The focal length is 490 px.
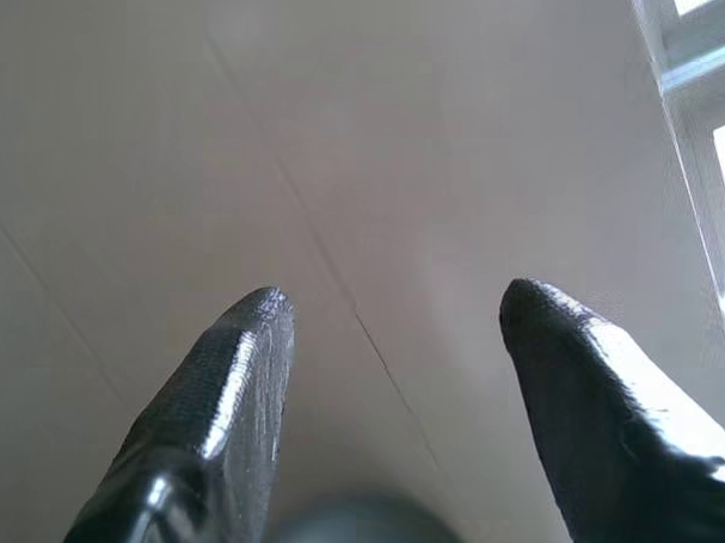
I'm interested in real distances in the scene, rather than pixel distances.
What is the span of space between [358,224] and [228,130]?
0.368ft

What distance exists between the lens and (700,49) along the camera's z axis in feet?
1.151

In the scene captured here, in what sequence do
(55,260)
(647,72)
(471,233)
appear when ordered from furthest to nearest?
1. (55,260)
2. (471,233)
3. (647,72)

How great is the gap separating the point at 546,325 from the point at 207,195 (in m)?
0.317

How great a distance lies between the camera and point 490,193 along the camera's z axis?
0.328 meters

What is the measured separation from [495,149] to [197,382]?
0.945 ft

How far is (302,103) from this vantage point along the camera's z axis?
32.0 centimetres

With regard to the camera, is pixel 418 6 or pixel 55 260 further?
pixel 55 260

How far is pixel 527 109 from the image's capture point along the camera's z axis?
303mm

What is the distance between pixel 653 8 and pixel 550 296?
0.366 m

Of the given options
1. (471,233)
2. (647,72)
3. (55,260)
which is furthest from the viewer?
(55,260)

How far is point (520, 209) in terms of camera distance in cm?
33.0

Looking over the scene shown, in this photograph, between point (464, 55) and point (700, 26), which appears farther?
point (700, 26)

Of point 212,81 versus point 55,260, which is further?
point 55,260

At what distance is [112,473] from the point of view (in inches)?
2.28

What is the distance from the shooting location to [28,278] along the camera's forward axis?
0.412m

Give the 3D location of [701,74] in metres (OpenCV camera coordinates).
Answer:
(0.236, -0.138, 0.340)

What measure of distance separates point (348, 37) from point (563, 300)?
10.42 inches

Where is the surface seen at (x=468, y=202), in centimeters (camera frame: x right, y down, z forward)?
(7.2, -4.7, 33.2)

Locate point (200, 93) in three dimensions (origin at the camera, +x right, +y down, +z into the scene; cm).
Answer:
(-11.1, -12.2, 32.7)

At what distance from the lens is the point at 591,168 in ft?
1.025

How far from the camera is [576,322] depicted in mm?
78

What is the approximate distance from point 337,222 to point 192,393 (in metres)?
0.292
